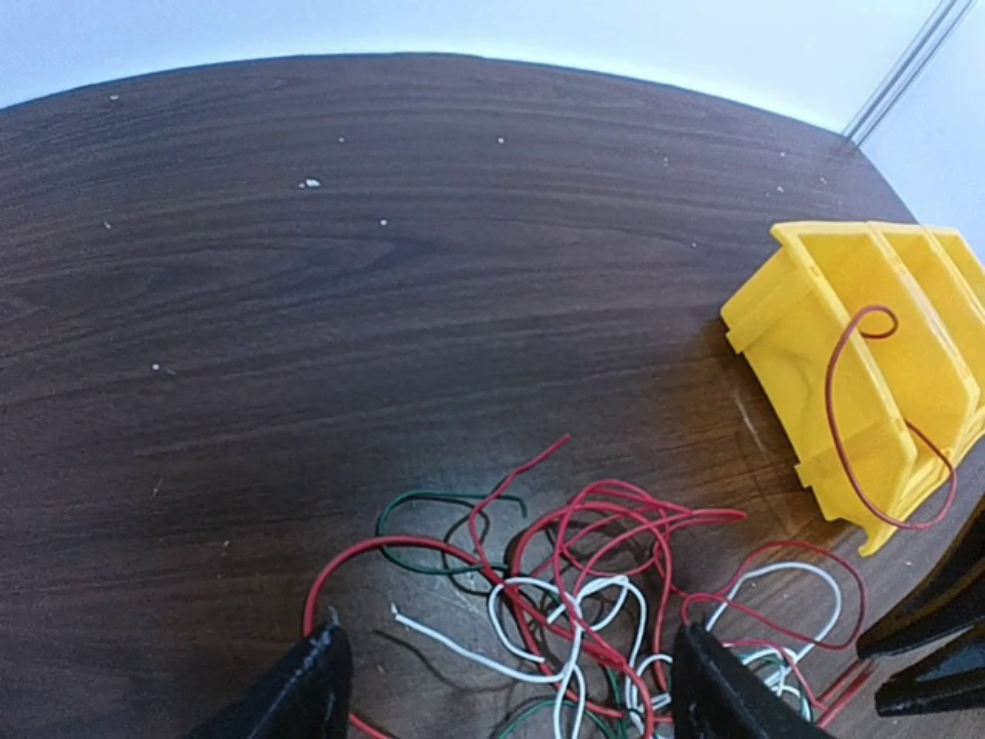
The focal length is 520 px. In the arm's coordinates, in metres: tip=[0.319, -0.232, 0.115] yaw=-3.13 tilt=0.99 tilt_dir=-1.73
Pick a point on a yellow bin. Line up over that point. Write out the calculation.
Yellow bin: at (788, 316)
Where the gripper would land: (440, 658)
Offset right in the picture ≈ 0.171 m
Offset up in the picture ≈ 0.163 m
Picture right, in the arm's axes = (cos(yaw), sin(yaw)) = (cos(-3.13), sin(-3.13)) = (-1.000, -0.012)
Picture up, in the arm's axes = (-sin(yaw), cos(yaw)) = (0.012, -1.000)
Move = offset right * picture right + offset up * picture up = 0.171 * (-1.000, -0.012) + 0.163 * (0.012, -1.000) = (-0.169, -0.165) m
Target = tip + move = (0.319, -0.232) + (-0.169, -0.165) = (0.150, -0.397) m
Length of the move = sqrt((-0.169)^2 + (-0.165)^2) = 0.236 m
Lined up already (within 0.02 m)? 0.236 >= 0.02, so no
